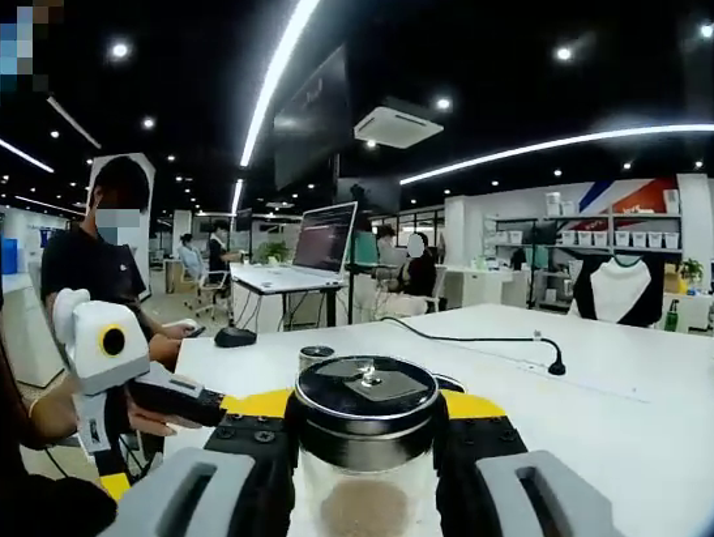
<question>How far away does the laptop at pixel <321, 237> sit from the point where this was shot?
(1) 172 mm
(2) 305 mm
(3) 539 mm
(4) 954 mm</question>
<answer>4</answer>
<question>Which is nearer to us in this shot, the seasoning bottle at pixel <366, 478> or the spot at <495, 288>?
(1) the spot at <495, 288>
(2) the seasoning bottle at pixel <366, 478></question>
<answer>2</answer>
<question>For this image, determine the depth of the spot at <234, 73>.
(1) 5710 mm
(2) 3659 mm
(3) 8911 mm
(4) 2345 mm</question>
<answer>4</answer>
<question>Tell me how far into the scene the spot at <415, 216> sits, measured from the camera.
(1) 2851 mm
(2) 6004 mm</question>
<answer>2</answer>
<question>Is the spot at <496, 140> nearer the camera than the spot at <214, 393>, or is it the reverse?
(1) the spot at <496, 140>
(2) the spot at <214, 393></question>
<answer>2</answer>
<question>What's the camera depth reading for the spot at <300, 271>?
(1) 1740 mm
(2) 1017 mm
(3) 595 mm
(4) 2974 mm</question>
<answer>2</answer>
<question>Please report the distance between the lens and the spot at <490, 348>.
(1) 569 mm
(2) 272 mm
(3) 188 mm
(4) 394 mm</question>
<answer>1</answer>
